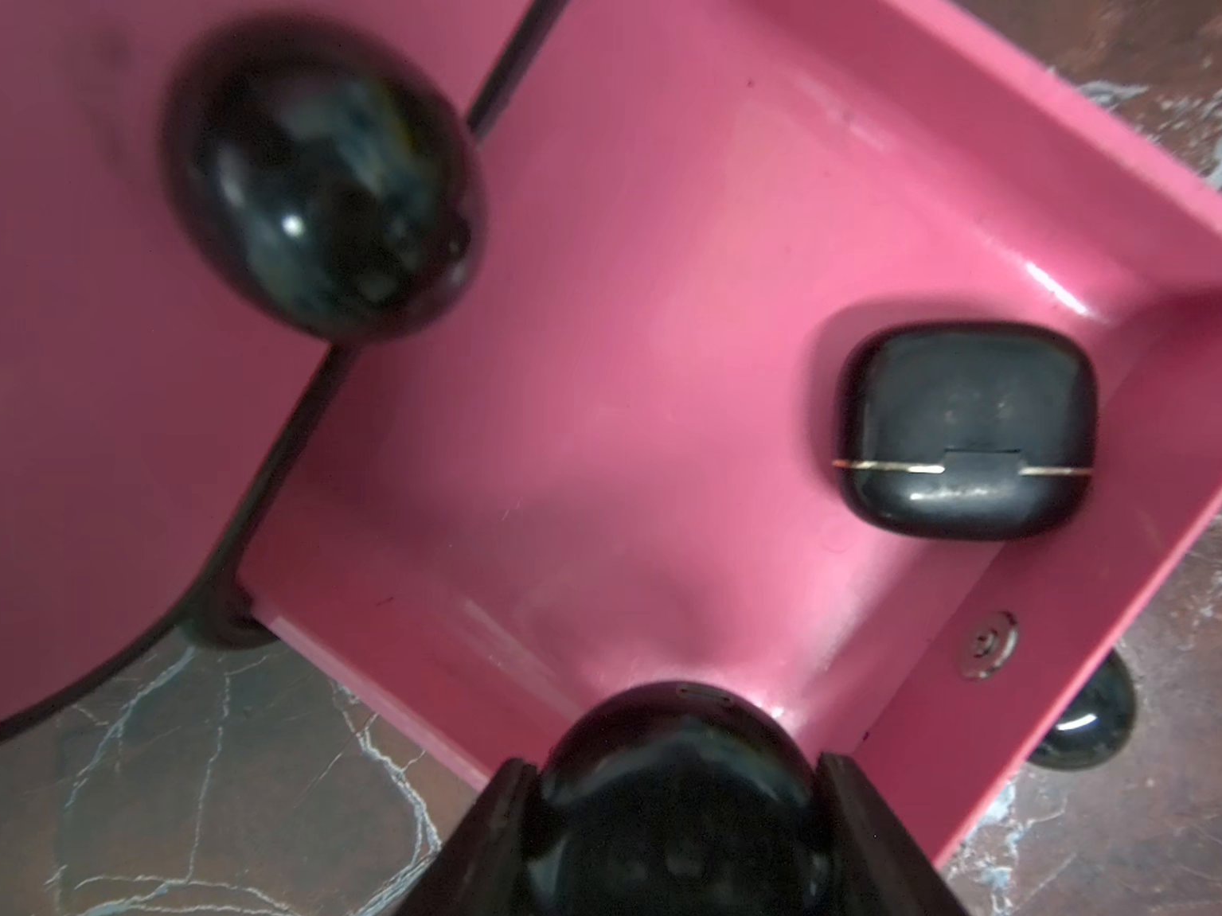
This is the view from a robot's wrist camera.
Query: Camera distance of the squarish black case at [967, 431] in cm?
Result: About 10.8 cm.
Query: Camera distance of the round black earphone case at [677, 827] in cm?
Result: About 7.0 cm.
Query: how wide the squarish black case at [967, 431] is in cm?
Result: About 4.9 cm.
